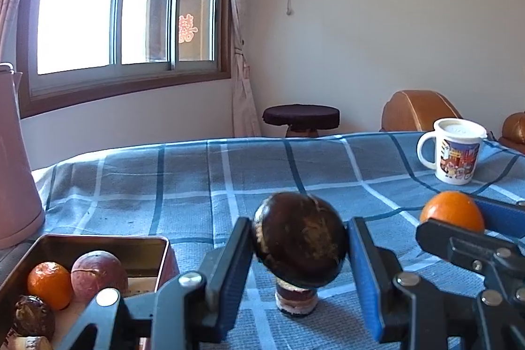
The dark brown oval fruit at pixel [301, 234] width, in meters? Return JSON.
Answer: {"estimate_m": 0.038}
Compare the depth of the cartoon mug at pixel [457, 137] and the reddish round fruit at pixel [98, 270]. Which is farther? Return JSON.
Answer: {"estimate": "cartoon mug"}
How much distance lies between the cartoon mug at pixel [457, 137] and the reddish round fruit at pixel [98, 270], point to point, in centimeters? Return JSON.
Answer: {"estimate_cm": 49.5}
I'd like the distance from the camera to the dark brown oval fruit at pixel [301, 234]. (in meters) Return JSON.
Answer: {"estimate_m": 0.106}
